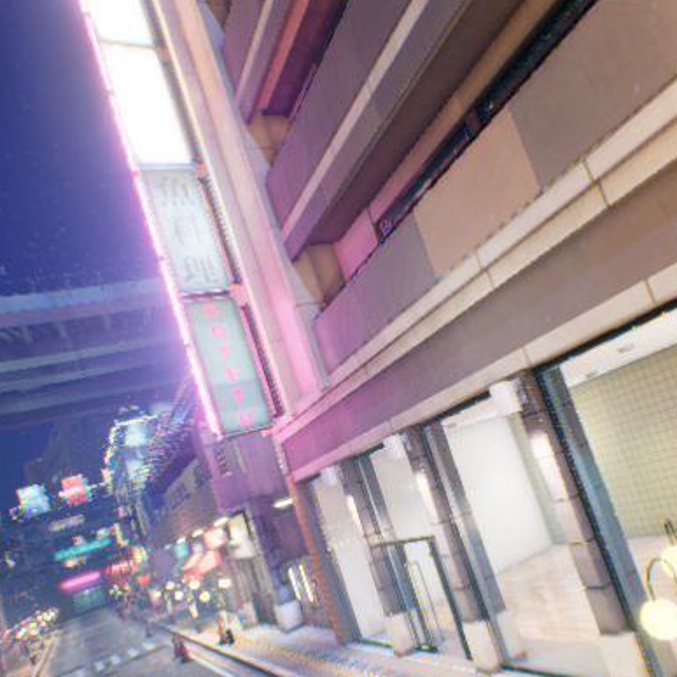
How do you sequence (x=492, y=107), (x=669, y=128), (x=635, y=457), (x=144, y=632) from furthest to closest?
(x=144, y=632) > (x=635, y=457) > (x=492, y=107) > (x=669, y=128)

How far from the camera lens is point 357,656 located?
1157cm

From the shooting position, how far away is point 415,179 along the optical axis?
1025 centimetres

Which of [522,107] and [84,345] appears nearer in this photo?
[522,107]

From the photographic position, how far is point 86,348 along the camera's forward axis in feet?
169

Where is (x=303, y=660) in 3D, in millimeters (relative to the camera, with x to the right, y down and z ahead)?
(-864, 7943, 12823)

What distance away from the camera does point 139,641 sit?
93.8 ft

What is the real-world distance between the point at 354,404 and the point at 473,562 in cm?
370

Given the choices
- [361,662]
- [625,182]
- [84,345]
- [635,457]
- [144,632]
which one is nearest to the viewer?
[625,182]

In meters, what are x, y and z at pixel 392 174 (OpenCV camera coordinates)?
(1.02, -2.86, 10.61)

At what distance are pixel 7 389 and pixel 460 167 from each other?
57.5 meters

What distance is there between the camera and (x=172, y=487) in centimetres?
3125

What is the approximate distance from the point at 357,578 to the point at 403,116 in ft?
34.7

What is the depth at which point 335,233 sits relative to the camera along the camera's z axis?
12086 mm

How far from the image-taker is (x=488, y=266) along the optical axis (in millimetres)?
6990

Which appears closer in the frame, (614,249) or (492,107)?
(614,249)

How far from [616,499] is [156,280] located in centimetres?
4548

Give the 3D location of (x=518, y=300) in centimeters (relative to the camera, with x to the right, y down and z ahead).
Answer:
(222, -43, 683)

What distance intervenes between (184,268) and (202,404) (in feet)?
19.8

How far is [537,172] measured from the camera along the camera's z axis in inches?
242

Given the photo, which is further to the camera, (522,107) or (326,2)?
(326,2)

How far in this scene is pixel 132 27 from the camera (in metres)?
16.4

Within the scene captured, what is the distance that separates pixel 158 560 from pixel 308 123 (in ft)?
133
